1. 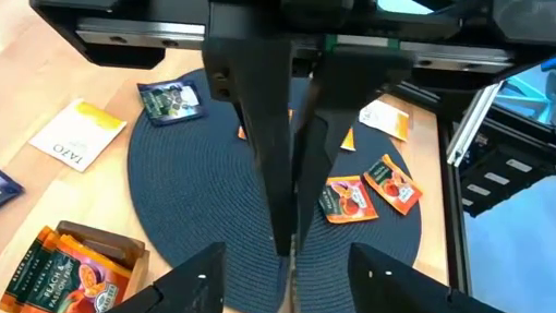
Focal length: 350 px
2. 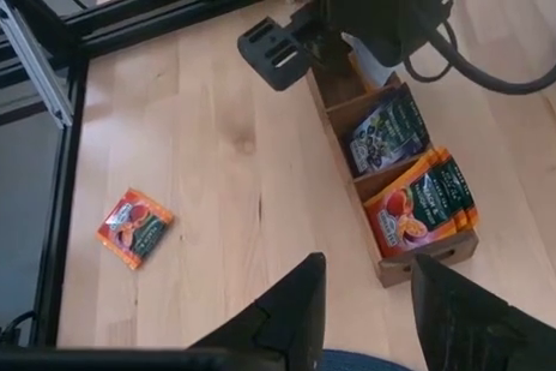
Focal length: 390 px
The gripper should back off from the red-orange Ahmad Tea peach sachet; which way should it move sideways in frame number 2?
right
